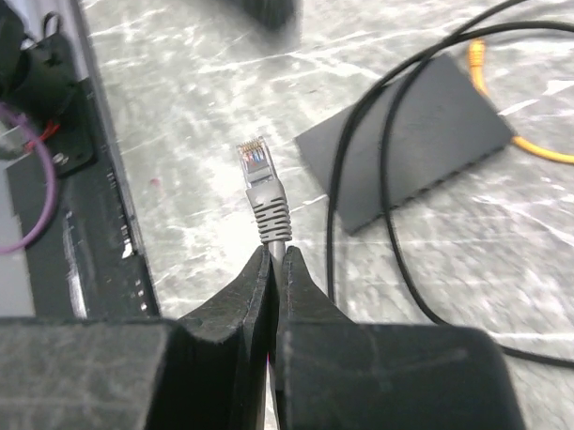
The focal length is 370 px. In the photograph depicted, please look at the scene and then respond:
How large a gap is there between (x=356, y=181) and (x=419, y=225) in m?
0.067

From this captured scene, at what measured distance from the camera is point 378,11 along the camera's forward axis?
0.381 meters

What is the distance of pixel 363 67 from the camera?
1.211ft

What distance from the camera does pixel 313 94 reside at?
37.4cm

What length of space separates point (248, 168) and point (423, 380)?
0.119 meters

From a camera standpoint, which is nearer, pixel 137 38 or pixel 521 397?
pixel 521 397

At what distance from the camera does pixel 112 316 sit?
36.0 cm

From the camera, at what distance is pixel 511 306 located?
0.287 metres

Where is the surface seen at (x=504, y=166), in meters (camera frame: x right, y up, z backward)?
(0.189, 0.042, -0.314)

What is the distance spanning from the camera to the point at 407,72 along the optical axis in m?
0.350

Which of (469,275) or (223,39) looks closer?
(469,275)

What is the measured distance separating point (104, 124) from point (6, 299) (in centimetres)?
21.4

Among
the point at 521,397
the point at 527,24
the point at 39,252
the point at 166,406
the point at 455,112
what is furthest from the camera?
the point at 39,252

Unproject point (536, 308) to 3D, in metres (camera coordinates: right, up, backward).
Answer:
(0.195, -0.073, -0.283)

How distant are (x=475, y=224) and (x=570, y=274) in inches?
3.04

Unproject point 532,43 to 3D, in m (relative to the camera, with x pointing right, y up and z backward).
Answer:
(0.229, 0.160, -0.335)

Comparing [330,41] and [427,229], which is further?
[330,41]

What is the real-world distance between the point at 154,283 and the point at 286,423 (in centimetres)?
36.0

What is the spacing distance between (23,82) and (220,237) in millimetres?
259

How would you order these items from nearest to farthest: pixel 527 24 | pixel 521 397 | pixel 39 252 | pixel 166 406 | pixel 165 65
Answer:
pixel 166 406
pixel 521 397
pixel 527 24
pixel 39 252
pixel 165 65

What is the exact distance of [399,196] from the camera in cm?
30.4

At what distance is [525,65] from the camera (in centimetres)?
33.2

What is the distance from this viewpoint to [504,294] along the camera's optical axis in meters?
0.291
